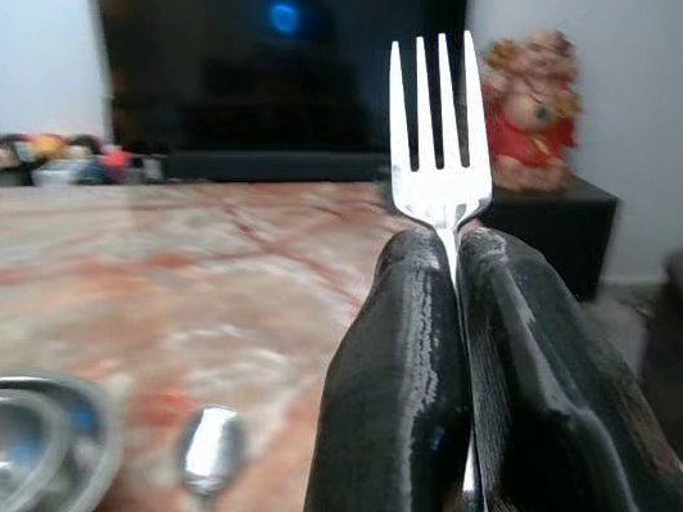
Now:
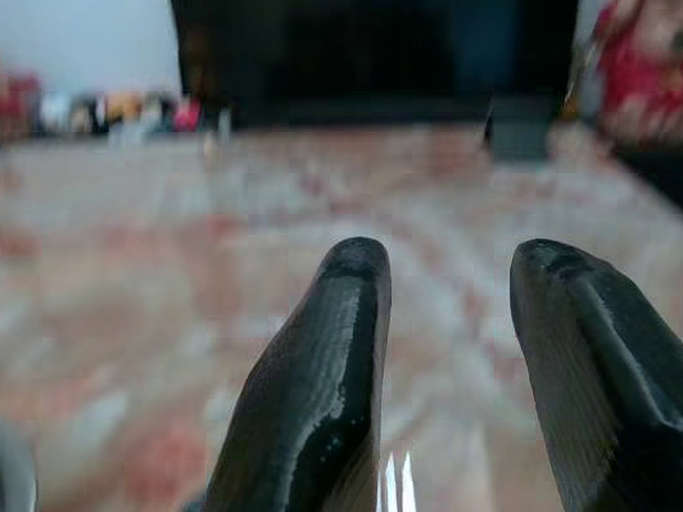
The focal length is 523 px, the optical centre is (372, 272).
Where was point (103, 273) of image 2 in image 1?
[88, 293]
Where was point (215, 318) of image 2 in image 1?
[184, 321]
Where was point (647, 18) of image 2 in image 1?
[514, 95]
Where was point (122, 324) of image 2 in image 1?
[115, 326]
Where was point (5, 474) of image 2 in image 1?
[94, 389]
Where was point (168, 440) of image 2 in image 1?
[168, 389]
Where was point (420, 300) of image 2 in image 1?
[328, 307]
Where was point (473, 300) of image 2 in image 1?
hidden
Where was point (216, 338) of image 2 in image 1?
[187, 332]
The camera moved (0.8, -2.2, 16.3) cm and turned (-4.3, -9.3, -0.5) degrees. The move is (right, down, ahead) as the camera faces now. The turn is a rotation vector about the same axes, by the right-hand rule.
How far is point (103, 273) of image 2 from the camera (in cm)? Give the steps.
In image 1: (88, 293)
Lens distortion: small
With the camera's turn undone = (88, 293) rotated by (4.3, 9.3, 0.5) degrees = (190, 252)
Disparity in x = 190 - 103 = 87 px
Pixels from centre = 190 - 372 = -182 px
Depth = (focal length × move right - pixels from centre × move ahead) / disparity = (523 × 0.8 - (-182) × 16.3) / 87 = (418.4 - (-2966.6)) / 87 = 3385 / 87 = 38.9 cm
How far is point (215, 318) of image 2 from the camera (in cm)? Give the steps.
In image 1: (184, 321)
Lens distortion: small
With the camera's turn undone = (184, 321) rotated by (4.3, 9.3, 0.5) degrees = (276, 279)
Disparity in x = 276 - 215 = 61 px
Pixels from centre = 276 - 372 = -96 px
Depth = (focal length × move right - pixels from centre × move ahead) / disparity = (523 × 0.8 - (-96) × 16.3) / 61 = (418.4 - (-1564.8)) / 61 = 1983.2 / 61 = 32.5 cm
